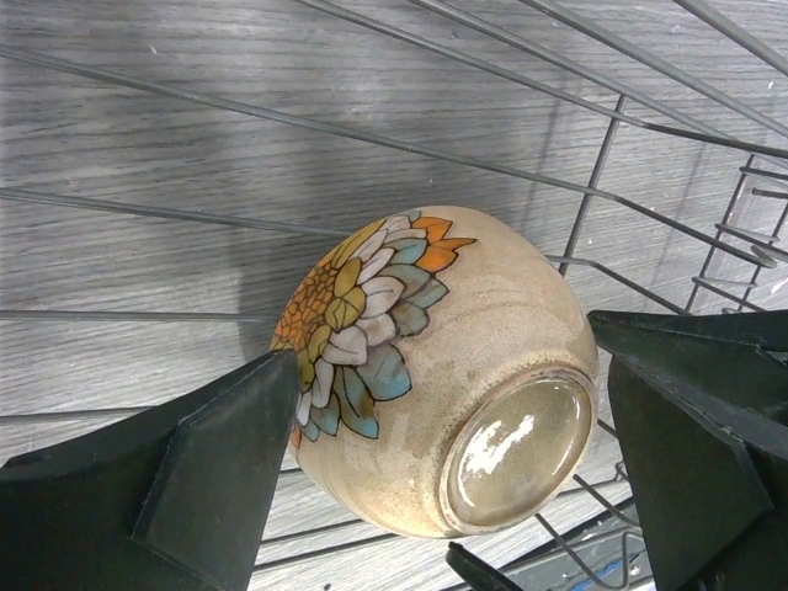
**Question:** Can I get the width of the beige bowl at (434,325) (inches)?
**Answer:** Somewhere near 3 inches.

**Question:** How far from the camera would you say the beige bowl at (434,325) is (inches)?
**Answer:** Its depth is about 5 inches.

